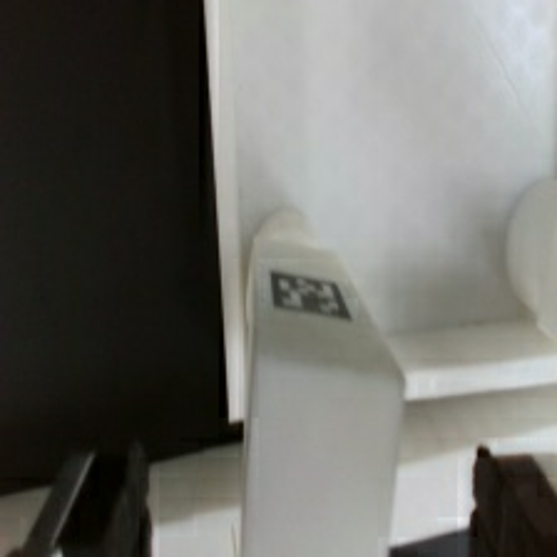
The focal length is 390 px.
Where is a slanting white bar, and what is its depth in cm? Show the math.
Position in the image: (326, 409)
Edges: (251, 384), (401, 389)
Size in pixels = sqrt((401 - 251)**2 + (389 - 384)**2) = 150 px
Real size ~ 3.1 cm
Distance from the camera = focal length * real size / size in pixels = 390 * 3.1 / 150 = 8.1 cm
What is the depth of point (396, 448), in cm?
8.6
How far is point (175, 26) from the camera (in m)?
0.159
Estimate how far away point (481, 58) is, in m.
0.164
